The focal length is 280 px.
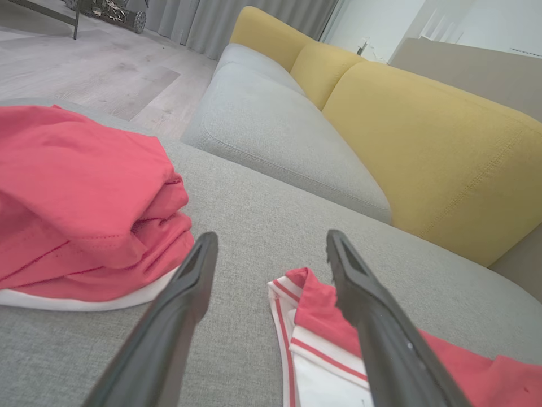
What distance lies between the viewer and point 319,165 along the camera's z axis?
668mm

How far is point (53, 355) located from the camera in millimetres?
136

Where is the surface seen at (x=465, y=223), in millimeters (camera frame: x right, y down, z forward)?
(479, 48, 669)

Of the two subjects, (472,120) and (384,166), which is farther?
(384,166)

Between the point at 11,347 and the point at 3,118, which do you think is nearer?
the point at 11,347

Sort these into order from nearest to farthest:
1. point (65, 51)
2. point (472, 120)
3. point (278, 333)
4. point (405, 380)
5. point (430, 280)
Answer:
point (405, 380)
point (278, 333)
point (430, 280)
point (472, 120)
point (65, 51)

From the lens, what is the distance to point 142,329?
0.209 feet

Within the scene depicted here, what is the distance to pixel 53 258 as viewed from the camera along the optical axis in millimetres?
153

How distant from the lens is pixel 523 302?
0.498 m

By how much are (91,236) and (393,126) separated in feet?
3.223

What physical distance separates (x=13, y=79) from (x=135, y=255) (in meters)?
1.370

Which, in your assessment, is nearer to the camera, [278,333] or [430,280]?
[278,333]

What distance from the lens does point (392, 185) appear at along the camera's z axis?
0.833 meters

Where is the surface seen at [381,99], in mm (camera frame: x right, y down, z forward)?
(424, -396, 1066)

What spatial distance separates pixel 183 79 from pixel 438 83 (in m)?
1.768

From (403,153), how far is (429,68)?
0.839 metres

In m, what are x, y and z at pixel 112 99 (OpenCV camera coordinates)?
(-0.739, -0.486, 1.287)

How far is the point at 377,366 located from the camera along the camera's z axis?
0.062 metres

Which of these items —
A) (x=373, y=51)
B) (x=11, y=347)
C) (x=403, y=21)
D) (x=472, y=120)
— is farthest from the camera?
(x=373, y=51)

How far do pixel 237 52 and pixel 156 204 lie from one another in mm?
2032

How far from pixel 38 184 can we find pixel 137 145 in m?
0.089

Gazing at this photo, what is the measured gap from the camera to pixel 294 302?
219mm

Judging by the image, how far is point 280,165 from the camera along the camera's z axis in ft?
2.005
